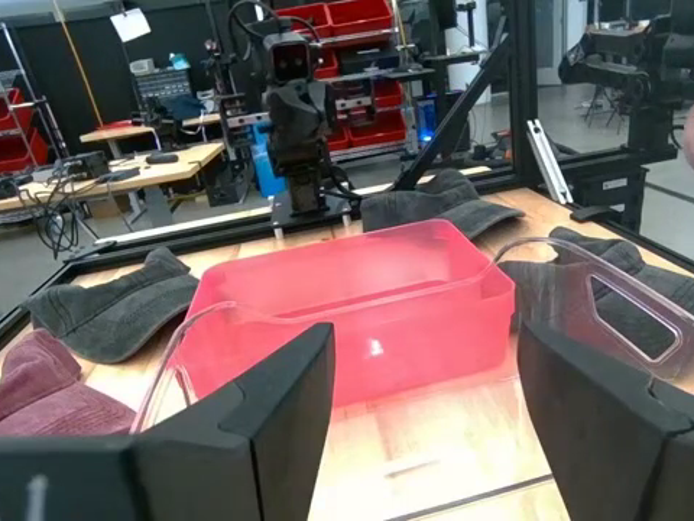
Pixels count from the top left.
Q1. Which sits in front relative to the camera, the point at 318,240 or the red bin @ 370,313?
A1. the red bin @ 370,313

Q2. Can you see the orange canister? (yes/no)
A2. no

